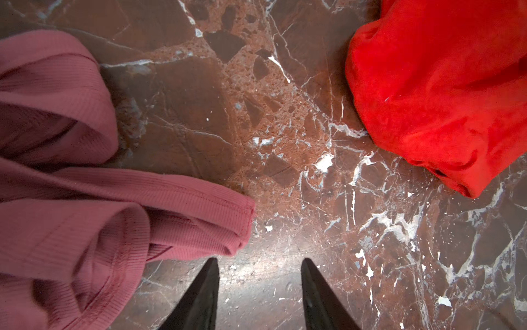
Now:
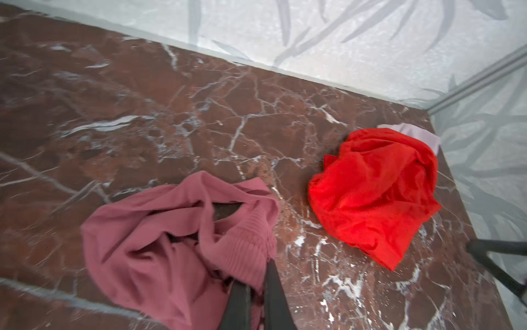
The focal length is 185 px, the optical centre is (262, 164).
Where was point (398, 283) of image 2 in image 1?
[470, 212]
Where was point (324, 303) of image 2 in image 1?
[360, 254]
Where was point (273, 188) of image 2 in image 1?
[272, 59]
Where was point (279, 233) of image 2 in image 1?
[286, 151]
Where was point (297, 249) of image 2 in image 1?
[320, 178]
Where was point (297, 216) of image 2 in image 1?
[322, 117]
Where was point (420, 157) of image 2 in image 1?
out of view
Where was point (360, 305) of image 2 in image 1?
[413, 249]
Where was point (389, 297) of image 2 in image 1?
[455, 232]
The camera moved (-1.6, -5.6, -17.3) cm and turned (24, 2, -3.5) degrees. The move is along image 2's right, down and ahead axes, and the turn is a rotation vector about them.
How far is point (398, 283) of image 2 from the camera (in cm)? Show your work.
Match in image 1: (470, 212)
Lens distortion: small, but non-square pixels can throw off triangulation
Depth ≈ 37.8 cm
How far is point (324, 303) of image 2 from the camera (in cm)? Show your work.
Match in image 1: (360, 254)
Lens distortion: small, but non-square pixels can throw off triangulation
Depth ≈ 31.6 cm
